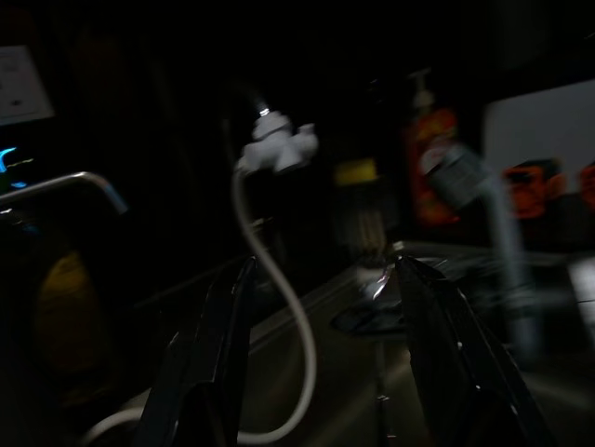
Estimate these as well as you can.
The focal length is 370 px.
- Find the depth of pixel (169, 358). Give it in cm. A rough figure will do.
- Approximately 7 centimeters.
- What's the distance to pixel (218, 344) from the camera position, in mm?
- 70 millimeters or so.
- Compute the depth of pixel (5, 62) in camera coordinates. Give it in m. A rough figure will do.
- Close to 0.42 meters.
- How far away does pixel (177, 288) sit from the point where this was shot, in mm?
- The depth is 541 millimeters.
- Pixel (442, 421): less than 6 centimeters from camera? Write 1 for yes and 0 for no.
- 0
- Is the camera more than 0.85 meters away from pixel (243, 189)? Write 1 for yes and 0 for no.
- 0
